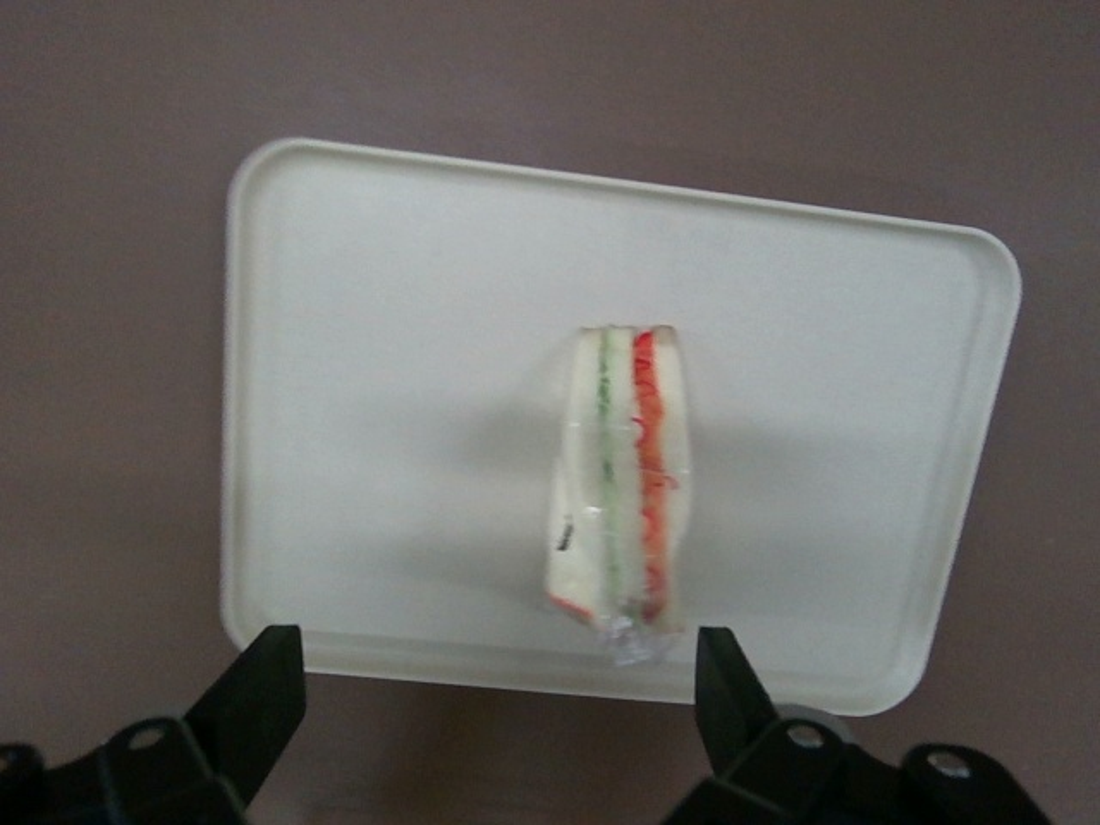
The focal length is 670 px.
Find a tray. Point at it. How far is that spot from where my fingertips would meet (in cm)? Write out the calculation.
Where the fingertips would meet: pixel (505, 634), depth ≈ 16.3 cm
Tray: pixel (415, 293), depth ≈ 32.4 cm
Forward = object depth - fingertip depth = 32.4 - 16.3 = 16.1 cm
Right of the fingertips ≈ -5.6 cm
Down from the fingertips ≈ -11.5 cm
Total distance = sqrt(forward^2 + right^2 + down^2) = sqrt(16.1^2 + (-5.6)^2 + (-11.5)^2) = 20.6 cm
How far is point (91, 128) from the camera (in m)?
0.304
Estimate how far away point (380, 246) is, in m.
0.318
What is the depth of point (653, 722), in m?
0.383
